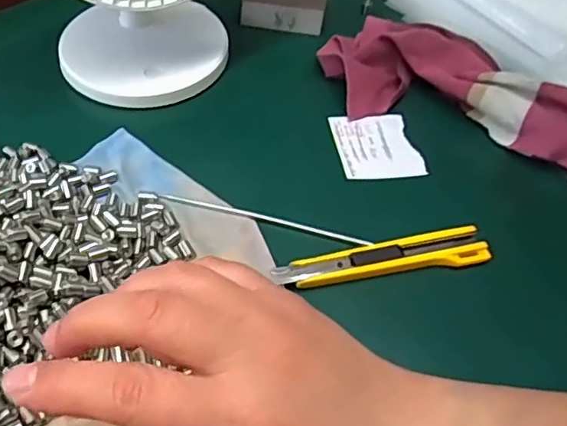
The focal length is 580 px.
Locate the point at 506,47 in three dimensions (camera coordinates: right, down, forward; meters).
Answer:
(0.175, -0.135, 0.518)

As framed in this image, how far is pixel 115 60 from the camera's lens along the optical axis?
433mm

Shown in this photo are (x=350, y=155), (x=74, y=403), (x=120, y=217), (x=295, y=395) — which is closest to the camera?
(x=74, y=403)

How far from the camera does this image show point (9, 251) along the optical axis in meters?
0.287

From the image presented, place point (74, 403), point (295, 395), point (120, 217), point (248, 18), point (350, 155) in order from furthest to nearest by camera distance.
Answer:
point (248, 18) → point (350, 155) → point (120, 217) → point (295, 395) → point (74, 403)

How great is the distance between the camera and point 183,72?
0.436 m

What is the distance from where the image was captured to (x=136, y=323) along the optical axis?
7.48 inches

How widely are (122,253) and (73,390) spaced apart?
0.504 ft

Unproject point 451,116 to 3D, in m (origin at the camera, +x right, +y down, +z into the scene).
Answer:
(0.116, -0.071, 0.453)

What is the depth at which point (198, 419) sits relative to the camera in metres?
0.182

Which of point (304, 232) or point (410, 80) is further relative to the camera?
point (410, 80)

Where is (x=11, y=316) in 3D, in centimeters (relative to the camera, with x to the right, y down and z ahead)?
(-13.5, 5.3, 27.4)

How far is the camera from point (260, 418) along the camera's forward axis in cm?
18.9

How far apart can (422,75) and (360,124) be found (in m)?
0.064

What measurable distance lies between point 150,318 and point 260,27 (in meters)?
0.370

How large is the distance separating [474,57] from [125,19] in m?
0.270

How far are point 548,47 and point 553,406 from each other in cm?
32.6

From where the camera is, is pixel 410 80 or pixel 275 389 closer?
pixel 275 389

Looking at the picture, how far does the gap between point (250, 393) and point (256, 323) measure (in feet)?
0.083

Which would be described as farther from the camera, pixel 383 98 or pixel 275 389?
pixel 383 98

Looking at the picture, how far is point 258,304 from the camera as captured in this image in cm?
21.6

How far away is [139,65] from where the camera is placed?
17.02 inches

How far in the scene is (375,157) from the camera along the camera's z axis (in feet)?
1.373
